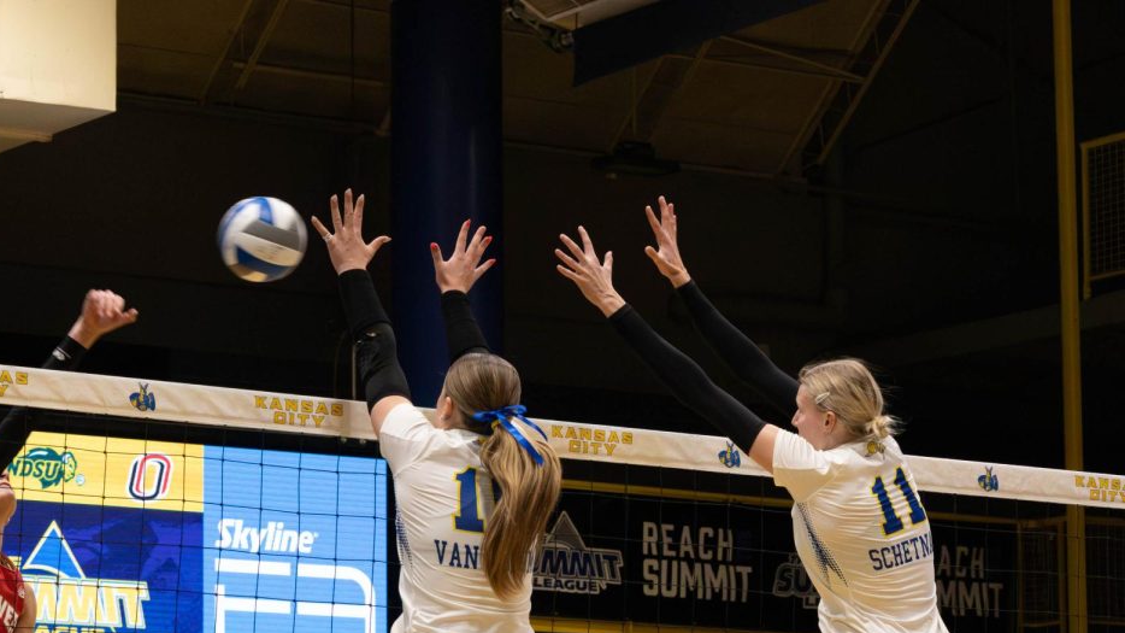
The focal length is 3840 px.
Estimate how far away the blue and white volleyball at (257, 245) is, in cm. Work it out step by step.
Edges: (216, 239), (308, 239)
True size ≈ 29.2 cm
Size in pixels = 308 - 216 = 92 px
Depth = focal length · true size / size in pixels = 3840 · 29.2 / 92 = 1218.8 cm
